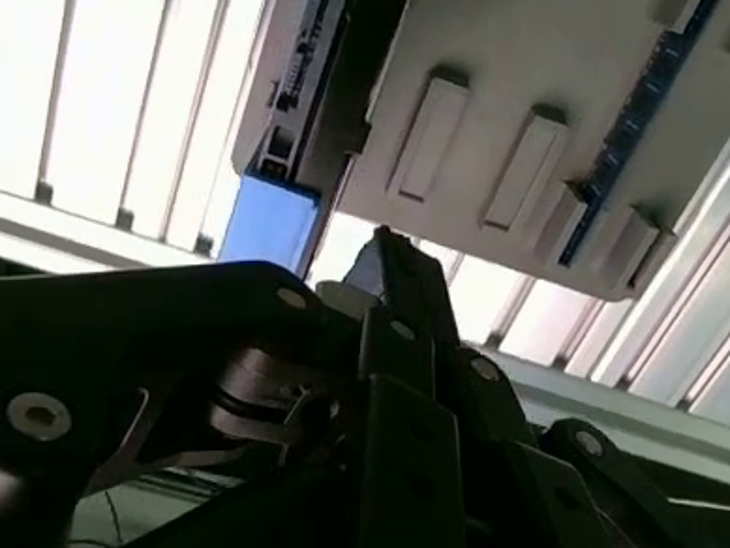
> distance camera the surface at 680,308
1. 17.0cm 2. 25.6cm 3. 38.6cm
3.
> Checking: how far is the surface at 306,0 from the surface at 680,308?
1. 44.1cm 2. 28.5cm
2.
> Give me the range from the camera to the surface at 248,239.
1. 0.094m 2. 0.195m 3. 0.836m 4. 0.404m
2.
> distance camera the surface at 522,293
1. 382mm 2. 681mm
1.
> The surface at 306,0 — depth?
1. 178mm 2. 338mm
1.
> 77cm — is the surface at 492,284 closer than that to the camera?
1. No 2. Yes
2.
